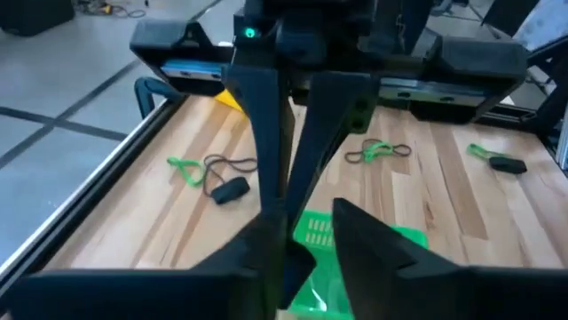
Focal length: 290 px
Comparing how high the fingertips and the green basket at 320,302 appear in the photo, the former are higher.
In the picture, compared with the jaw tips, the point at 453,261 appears lower.
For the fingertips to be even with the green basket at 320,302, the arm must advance 14.9 centimeters.
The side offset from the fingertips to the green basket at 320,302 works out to 2.8 centimeters to the right.
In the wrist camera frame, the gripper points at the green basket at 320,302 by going down.
